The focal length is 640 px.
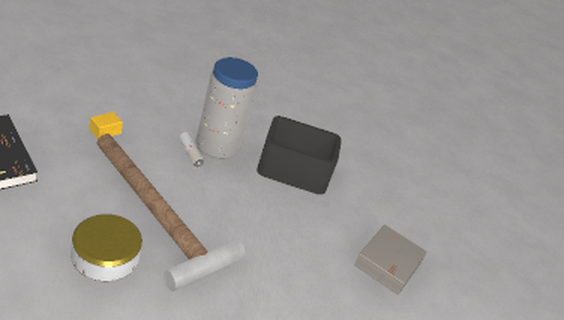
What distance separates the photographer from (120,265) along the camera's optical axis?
30.12 inches

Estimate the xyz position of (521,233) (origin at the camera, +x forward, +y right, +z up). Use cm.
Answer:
(106.5, 37.9, -11.5)

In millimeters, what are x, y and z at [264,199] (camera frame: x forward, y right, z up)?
(966, -27, -58)

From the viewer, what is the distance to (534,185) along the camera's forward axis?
3.879 feet

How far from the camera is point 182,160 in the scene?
38.76 inches

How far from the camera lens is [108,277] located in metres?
0.77

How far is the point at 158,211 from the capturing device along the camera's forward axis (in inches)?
33.89

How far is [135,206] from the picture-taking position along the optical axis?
885 mm

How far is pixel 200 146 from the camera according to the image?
3.294 ft

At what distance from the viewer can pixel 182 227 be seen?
84.3 cm

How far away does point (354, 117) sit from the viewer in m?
1.20

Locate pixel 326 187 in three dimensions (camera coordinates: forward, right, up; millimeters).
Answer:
(1002, 67, -41)
